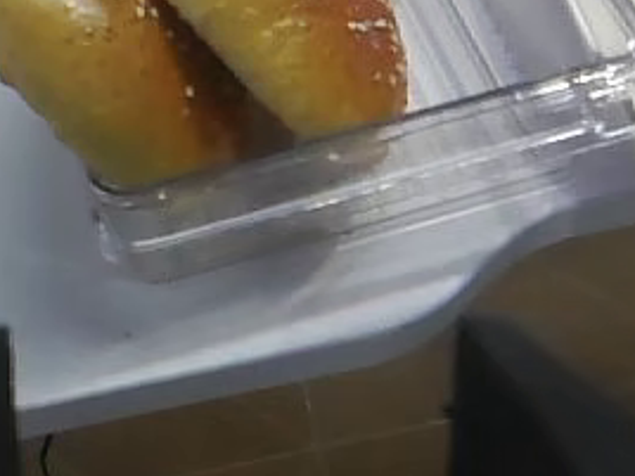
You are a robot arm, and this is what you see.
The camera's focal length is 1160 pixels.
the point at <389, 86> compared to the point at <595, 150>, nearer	point at <389, 86>
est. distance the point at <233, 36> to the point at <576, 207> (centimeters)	11
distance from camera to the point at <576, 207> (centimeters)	30
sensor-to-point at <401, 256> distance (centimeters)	29
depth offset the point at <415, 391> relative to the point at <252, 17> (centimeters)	91
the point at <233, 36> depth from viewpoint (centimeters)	24
